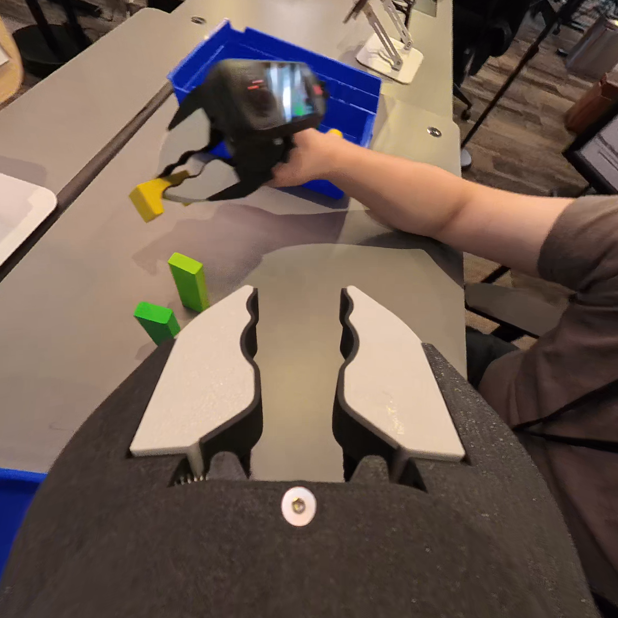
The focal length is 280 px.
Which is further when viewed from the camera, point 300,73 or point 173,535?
point 300,73

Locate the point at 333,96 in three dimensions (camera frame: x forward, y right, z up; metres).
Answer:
(0.519, 0.043, 0.389)

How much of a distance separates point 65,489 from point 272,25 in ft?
3.52

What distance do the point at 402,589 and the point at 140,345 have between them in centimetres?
34.1

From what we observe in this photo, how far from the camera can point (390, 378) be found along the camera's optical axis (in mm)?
81

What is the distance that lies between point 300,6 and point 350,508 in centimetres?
123.7

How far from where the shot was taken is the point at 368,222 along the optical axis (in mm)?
482

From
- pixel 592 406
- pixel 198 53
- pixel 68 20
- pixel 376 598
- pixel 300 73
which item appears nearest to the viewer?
pixel 376 598

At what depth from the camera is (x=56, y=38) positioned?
1440mm

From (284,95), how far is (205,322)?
0.18 metres

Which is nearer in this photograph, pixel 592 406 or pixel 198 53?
pixel 592 406

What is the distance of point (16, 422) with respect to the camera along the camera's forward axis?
261mm

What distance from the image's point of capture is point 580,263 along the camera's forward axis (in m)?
0.36

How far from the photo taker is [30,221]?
1.128ft

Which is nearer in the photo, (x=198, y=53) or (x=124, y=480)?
(x=124, y=480)

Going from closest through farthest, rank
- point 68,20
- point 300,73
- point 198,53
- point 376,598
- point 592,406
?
point 376,598 < point 300,73 < point 592,406 < point 198,53 < point 68,20

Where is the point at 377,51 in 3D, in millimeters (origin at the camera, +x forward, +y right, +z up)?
(826, 197, 750)

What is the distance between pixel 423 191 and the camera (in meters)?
0.40

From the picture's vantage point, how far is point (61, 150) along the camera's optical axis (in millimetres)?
404

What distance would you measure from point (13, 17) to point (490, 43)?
106.16 inches

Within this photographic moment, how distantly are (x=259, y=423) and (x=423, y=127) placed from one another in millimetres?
771

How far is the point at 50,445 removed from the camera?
26.0cm

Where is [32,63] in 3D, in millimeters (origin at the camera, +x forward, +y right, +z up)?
(1349, -1358, 1205)
